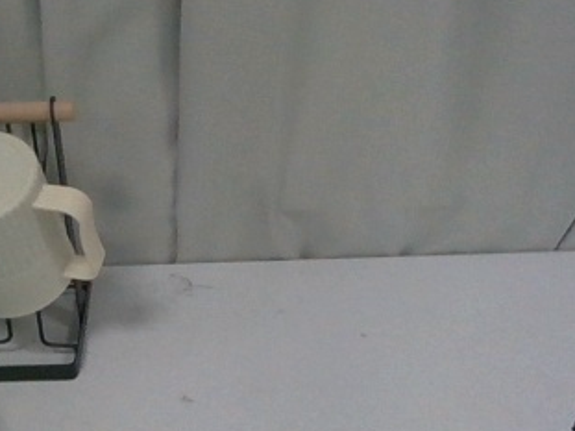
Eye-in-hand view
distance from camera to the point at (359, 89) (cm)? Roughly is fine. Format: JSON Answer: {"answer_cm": 55}
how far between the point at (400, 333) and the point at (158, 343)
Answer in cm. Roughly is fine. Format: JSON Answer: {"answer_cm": 18}
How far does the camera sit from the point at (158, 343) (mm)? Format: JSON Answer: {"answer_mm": 529}
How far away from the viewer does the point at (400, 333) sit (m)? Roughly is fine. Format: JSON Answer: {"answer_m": 0.56}
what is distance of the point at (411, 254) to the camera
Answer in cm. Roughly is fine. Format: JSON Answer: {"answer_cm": 65}
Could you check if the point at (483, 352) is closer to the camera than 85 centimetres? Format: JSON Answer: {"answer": true}
